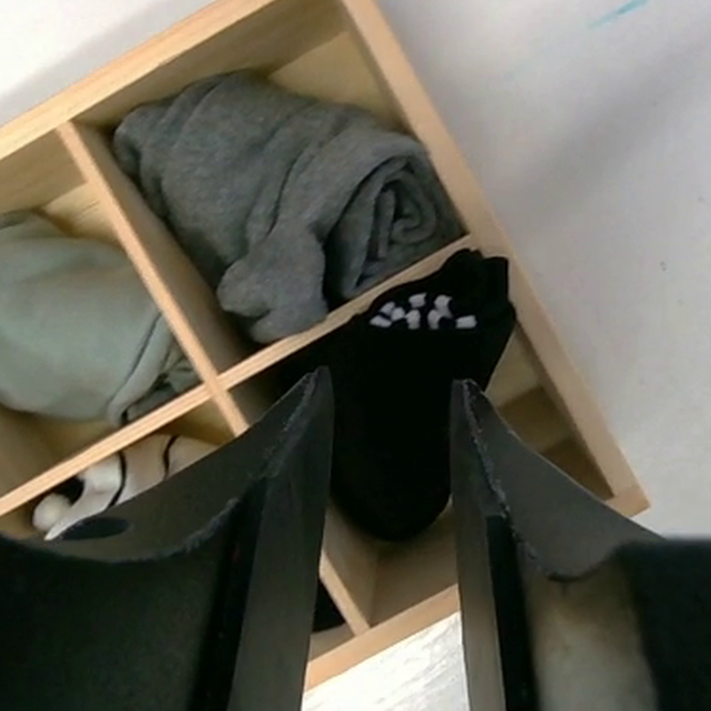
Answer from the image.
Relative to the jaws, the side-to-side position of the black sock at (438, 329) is 0.9 centimetres right.
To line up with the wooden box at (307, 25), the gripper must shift left.
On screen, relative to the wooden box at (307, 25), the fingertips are lower.
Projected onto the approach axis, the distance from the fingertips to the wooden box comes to 10.6 centimetres.
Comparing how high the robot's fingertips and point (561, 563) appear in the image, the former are higher.
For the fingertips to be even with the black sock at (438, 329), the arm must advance 2.4 centimetres.
